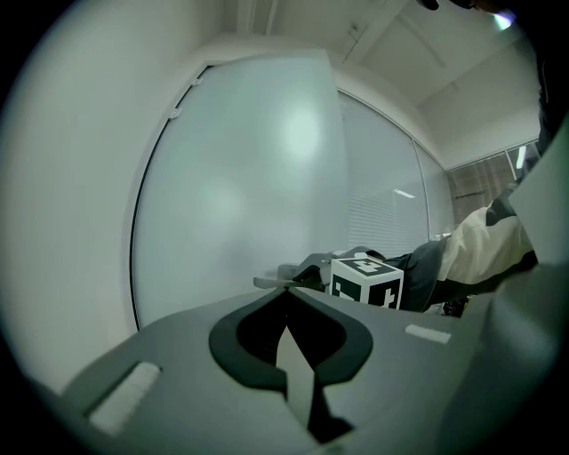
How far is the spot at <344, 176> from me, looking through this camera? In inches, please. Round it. about 27 inches
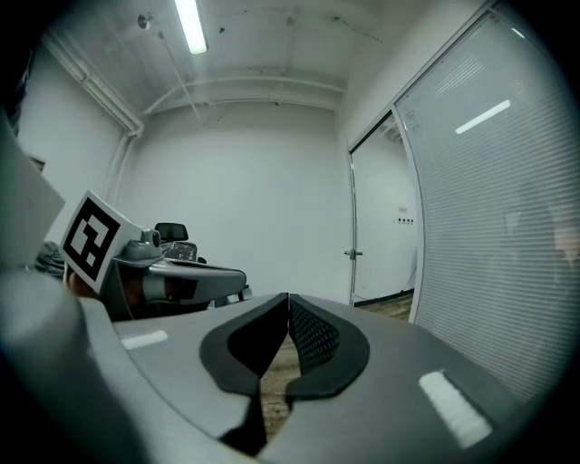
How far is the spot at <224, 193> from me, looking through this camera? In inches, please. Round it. about 64 inches
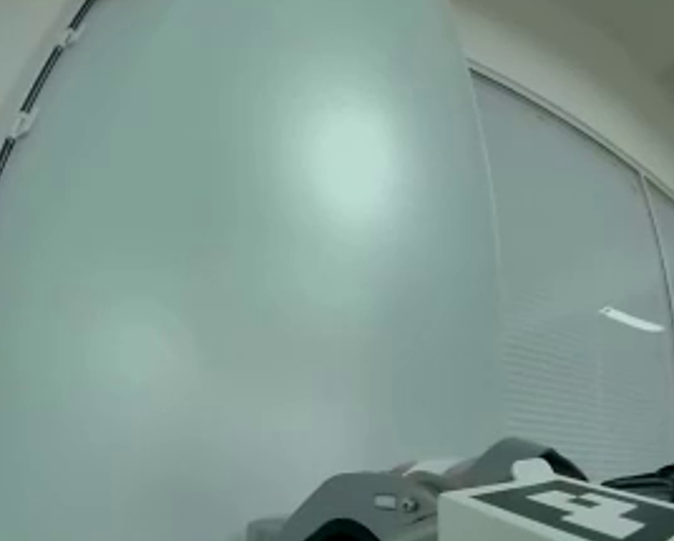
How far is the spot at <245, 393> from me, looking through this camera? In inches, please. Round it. about 25 inches
